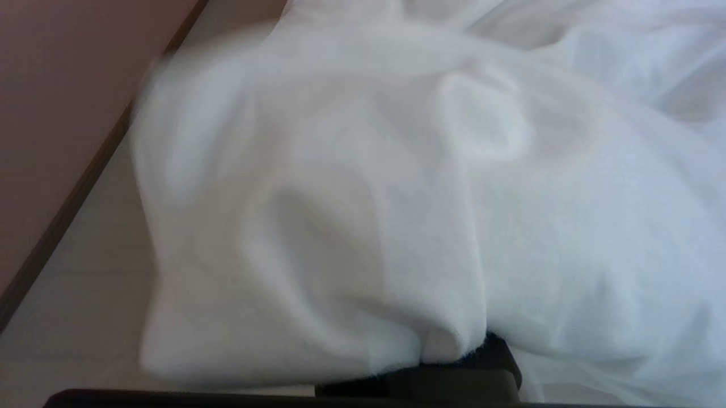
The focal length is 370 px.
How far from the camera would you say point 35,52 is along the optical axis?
0.875 meters

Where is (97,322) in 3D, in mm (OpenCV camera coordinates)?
(-595, 252, 815)

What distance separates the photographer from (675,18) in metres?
0.361

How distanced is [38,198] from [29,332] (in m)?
0.316

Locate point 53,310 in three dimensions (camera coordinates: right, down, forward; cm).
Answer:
(-70.4, 23.1, 82.9)

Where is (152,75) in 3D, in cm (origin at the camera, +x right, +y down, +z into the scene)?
(-78.2, -49.7, 135.3)

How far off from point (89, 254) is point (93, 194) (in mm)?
208

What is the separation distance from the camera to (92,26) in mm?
1053

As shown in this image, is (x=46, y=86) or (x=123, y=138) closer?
(x=46, y=86)

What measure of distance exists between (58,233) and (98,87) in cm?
44.8

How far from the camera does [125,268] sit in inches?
35.37

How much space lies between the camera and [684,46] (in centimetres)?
33.4

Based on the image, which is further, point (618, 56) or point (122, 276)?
point (122, 276)

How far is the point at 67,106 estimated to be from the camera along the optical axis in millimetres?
968

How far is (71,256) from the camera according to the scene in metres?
0.914

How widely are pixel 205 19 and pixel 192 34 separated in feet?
0.426

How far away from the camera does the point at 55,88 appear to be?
93.1 centimetres

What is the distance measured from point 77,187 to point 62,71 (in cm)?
30.6

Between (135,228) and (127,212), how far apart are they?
0.215ft

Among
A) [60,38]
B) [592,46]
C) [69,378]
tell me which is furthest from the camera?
[60,38]

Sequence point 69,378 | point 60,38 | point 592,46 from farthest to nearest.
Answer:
point 60,38
point 69,378
point 592,46

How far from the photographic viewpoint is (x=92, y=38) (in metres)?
1.054

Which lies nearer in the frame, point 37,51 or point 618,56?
point 618,56
